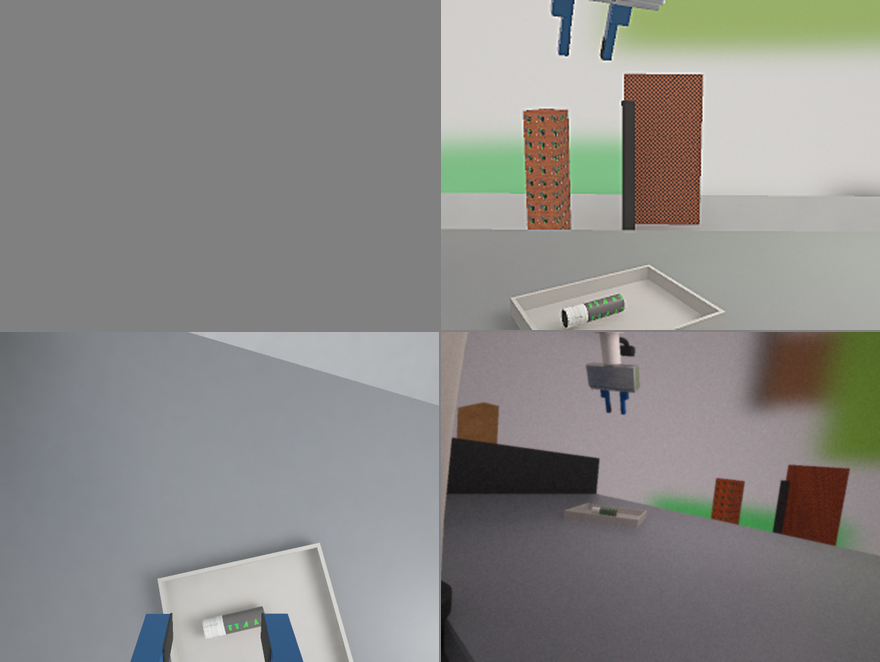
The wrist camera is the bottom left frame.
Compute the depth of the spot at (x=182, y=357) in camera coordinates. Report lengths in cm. 52.6 centimetres or so.
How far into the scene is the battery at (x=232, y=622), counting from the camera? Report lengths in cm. It's about 41.4 centimetres away.
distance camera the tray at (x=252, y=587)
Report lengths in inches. It's about 17.4 inches away.
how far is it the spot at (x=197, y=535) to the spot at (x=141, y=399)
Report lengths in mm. 203 millimetres
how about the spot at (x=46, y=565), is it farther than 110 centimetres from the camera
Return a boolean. false
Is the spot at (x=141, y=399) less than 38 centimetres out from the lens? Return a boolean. false
